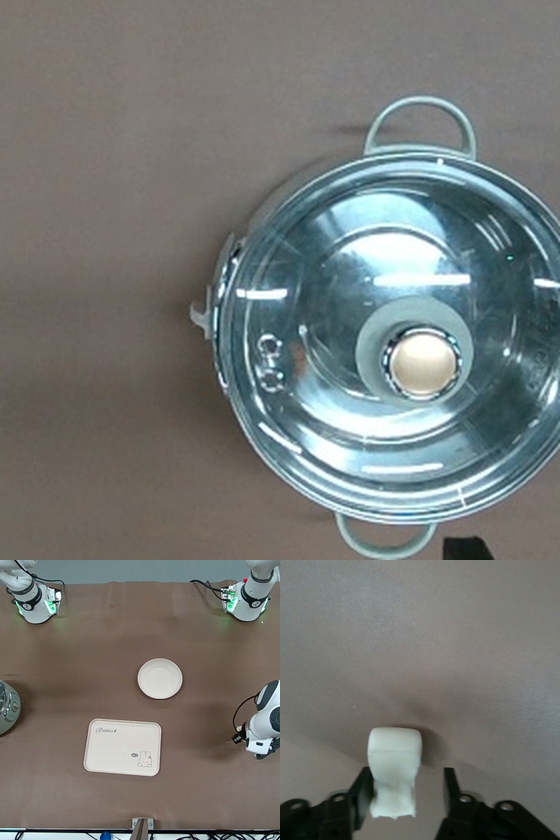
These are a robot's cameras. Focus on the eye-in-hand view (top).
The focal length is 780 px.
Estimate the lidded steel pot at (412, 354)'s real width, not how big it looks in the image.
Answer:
9.5 in
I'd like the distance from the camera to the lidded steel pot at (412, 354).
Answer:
17.5 in
